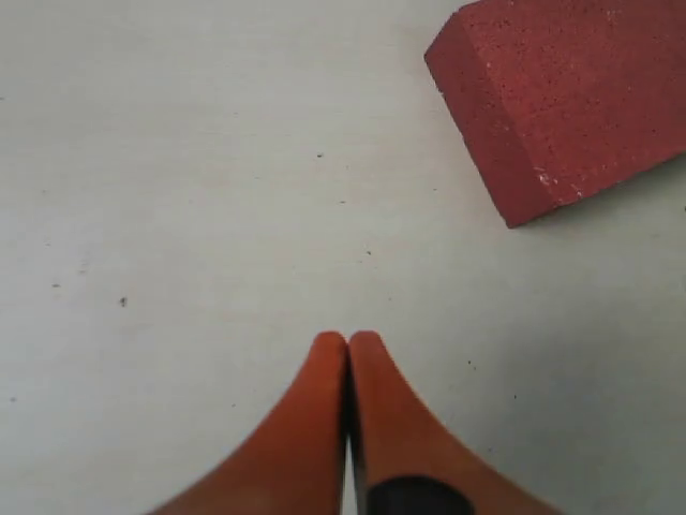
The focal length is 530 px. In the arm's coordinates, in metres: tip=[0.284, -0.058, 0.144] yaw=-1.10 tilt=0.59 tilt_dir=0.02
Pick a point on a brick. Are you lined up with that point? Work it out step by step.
Brick: pixel (563, 90)
Where the gripper would land: (258, 345)
Gap right in the image: about 0.148 m
Gap up in the image: about 0.131 m
Image right, in the arm's axes = (cos(yaw), sin(yaw)) = (cos(-1.10), sin(-1.10)) = (0.454, -0.891)
Image up, in the arm's axes = (-sin(yaw), cos(yaw)) = (0.891, 0.454)
Move = gap right * image right + gap up * image up = 0.148 * (0.454, -0.891) + 0.131 * (0.891, 0.454) = (0.184, -0.072) m
Target = tip + move = (0.284, -0.058) + (0.184, -0.072) = (0.468, -0.130) m
Distance to move = sqrt(0.184^2 + (-0.072)^2) = 0.198 m
Lined up (within 0.02 m)? 0.198 >= 0.02, so no
